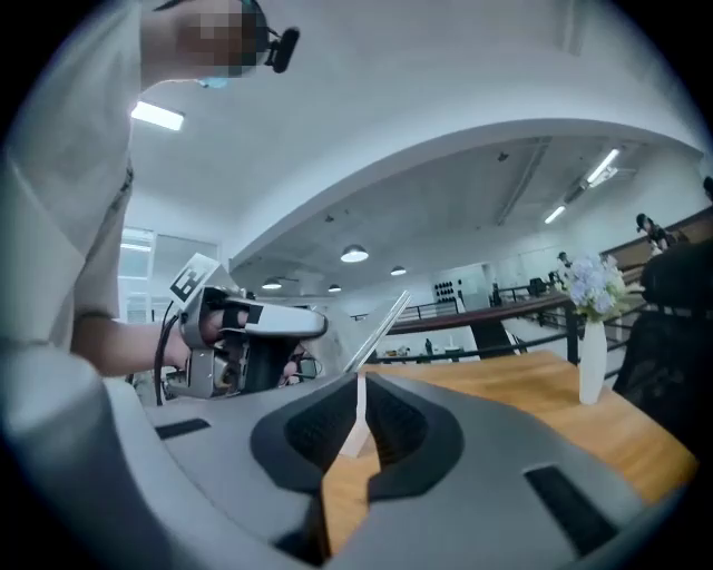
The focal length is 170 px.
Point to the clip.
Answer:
[380, 331]

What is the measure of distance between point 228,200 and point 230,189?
0.278 m

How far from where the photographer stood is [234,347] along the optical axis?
15.5 centimetres

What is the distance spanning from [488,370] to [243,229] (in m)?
2.987

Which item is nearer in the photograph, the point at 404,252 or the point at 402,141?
the point at 402,141

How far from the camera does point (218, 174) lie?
191.7 cm

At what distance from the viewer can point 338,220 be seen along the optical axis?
3868 mm

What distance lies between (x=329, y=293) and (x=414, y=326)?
6.461 m

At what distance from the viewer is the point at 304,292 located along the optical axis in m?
5.872

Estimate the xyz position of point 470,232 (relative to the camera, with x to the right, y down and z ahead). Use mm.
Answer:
(3834, -2041, 5029)

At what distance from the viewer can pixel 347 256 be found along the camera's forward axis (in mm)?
3160

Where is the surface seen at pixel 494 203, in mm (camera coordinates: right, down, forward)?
(3679, -2411, 3577)

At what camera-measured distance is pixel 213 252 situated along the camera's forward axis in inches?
81.52

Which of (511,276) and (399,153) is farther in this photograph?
(511,276)

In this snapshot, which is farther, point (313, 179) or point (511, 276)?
point (511, 276)

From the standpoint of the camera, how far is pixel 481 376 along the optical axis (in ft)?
1.779

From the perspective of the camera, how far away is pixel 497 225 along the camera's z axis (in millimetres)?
4612

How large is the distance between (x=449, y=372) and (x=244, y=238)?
2.685 metres
